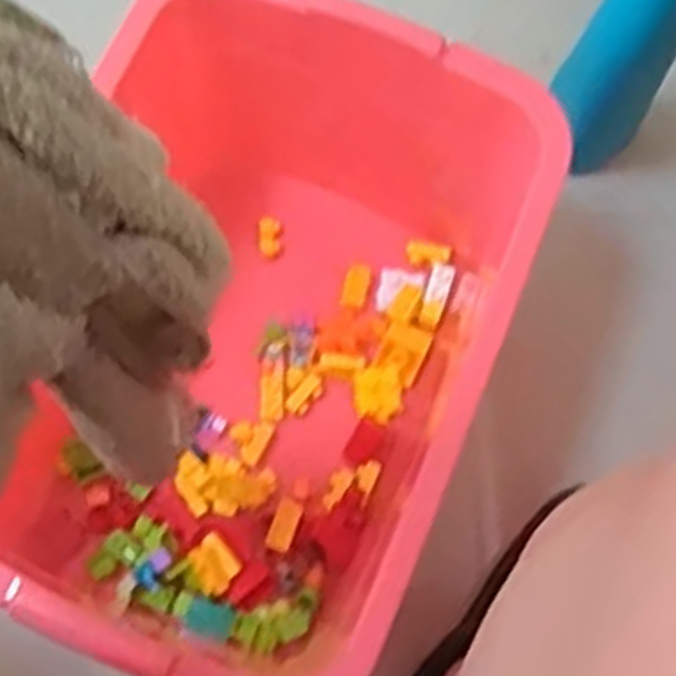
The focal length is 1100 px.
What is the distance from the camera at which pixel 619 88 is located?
0.760 metres

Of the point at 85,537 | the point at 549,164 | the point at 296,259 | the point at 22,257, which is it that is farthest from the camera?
the point at 296,259

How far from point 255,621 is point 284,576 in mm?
35

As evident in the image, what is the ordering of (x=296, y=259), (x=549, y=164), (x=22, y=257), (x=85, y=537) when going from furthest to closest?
(x=296, y=259)
(x=85, y=537)
(x=549, y=164)
(x=22, y=257)

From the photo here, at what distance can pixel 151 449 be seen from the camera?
1.706 ft

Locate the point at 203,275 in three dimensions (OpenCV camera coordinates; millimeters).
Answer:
(-45, -21, 367)

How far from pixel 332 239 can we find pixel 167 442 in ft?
1.095

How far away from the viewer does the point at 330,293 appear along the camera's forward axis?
0.854 metres

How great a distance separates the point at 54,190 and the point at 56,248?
0.019 meters

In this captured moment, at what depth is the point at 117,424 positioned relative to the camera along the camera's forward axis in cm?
47.7

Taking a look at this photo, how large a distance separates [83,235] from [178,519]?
0.477 meters

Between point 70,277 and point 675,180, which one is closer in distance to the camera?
point 70,277

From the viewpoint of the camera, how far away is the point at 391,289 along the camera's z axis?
0.821 meters

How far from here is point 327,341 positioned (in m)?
0.800

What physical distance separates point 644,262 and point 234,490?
1.229 feet

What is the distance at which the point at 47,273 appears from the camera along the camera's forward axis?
1.028ft

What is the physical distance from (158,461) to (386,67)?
30.0cm

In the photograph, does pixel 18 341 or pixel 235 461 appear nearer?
pixel 18 341

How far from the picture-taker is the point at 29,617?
54.9 centimetres

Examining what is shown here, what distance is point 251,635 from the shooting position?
28.96 inches

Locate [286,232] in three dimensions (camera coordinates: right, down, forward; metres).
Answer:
(-0.039, -0.080, 0.830)

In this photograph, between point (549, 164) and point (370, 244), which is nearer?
point (549, 164)

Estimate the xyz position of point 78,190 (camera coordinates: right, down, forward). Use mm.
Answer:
(-72, -41, 303)
